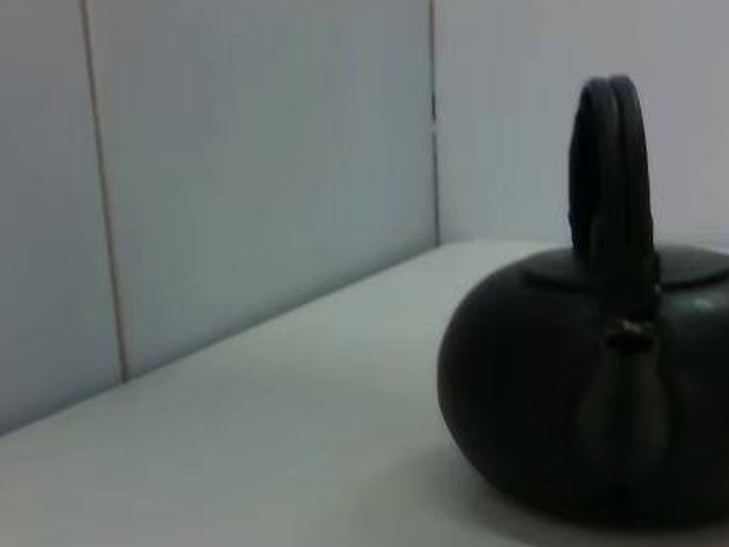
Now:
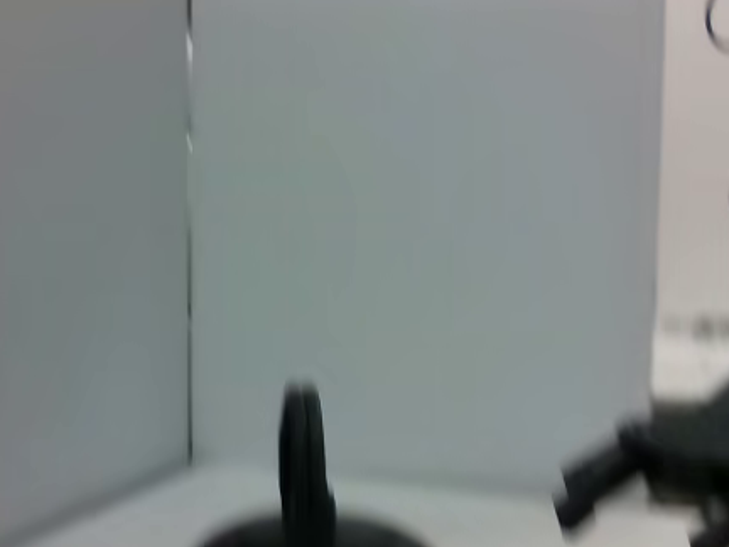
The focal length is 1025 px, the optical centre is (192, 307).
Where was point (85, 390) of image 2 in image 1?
[318, 157]
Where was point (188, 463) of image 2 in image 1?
[435, 242]
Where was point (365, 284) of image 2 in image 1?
[653, 10]
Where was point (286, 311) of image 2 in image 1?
[550, 55]
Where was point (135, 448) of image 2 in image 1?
[376, 222]
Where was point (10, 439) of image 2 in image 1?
[240, 209]
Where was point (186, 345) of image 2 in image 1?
[429, 107]
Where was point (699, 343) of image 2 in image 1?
out of view
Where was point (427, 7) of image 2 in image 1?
out of view
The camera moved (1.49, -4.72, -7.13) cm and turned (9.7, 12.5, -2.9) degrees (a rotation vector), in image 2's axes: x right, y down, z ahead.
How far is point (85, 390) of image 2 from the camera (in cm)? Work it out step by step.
Same point in image 1: (318, 157)
Lens distortion: small
Corrected for the turn = (318, 157) rotated by (-9.7, -12.5, 2.9) degrees = (96, 333)
Disparity in y = 333 - 390 = -57 px
Pixels from centre = 333 - 307 = 26 px
Depth = (focal length · move down - pixels from centre · move ahead) / disparity = (1025 · (-4.72) - 26 · (-7.13)) / (-57) = (-4838 - (-185.38)) / (-57) = -4652.62 / (-57) = 81.6 cm
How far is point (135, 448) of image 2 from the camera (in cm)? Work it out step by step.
Same point in image 1: (376, 222)
Lens distortion: small
Corrected for the turn = (376, 222) rotated by (-9.7, -12.5, 2.9) degrees = (150, 400)
Disparity in y = 400 - 448 = -48 px
Pixels from centre = 400 - 307 = 93 px
Depth = (focal length · move down - pixels from centre · move ahead) / disparity = (1025 · (-4.72) - 93 · (-7.13)) / (-48) = (-4838 - (-663.09)) / (-48) = -4174.91 / (-48) = 87.0 cm
